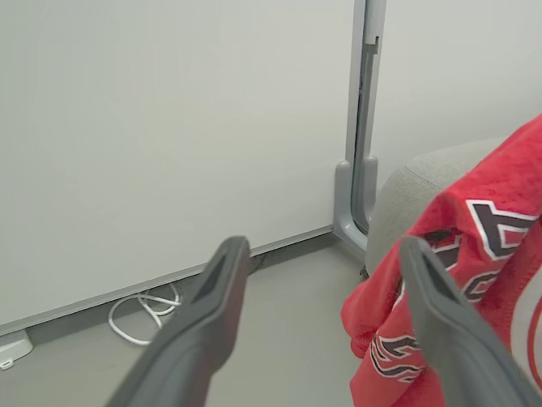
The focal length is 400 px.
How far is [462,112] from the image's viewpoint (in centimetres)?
100.4

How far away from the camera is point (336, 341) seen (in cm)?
73.5

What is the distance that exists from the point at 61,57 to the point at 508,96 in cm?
106.9

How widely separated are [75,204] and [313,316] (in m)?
0.473

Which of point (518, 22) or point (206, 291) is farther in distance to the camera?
point (518, 22)

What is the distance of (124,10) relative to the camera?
619 millimetres

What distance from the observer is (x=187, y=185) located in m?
0.771

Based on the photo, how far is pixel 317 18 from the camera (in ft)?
2.420

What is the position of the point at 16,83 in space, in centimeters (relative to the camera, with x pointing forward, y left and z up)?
(60.4, 34.6, 16.5)

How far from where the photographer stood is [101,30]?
0.618 m

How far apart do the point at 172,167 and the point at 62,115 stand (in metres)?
0.181

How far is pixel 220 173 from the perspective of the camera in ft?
2.581

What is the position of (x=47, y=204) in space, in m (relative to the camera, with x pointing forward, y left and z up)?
(0.686, 0.349, -0.003)

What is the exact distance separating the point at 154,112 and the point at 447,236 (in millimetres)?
607

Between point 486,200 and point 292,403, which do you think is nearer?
point 486,200

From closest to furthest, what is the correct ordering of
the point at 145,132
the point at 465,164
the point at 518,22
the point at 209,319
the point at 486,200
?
the point at 209,319 → the point at 486,200 → the point at 465,164 → the point at 145,132 → the point at 518,22

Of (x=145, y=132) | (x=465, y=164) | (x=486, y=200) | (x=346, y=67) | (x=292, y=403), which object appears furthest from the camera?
(x=346, y=67)

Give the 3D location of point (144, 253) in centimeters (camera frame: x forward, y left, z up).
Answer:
(79.2, 23.4, -9.5)

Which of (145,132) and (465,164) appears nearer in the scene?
(465,164)

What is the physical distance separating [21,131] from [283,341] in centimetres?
54.1

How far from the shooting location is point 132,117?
68.3 centimetres

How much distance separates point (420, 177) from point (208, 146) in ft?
1.260

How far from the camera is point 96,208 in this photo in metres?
0.720
